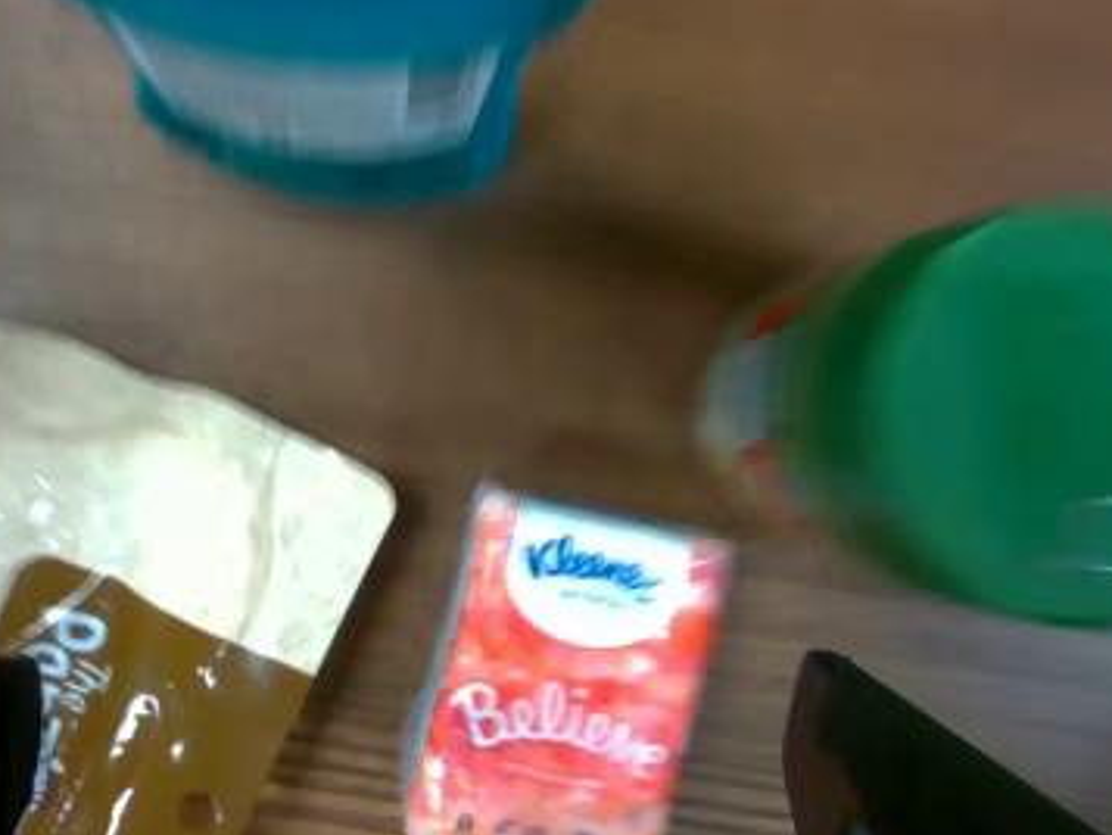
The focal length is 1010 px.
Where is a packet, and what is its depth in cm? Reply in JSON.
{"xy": [584, 612], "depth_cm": 20.4}
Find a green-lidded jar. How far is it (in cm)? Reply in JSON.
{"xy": [1007, 409], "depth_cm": 15.2}
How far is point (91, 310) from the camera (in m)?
0.231
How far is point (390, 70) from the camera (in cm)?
14.1
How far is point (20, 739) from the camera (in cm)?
9.6
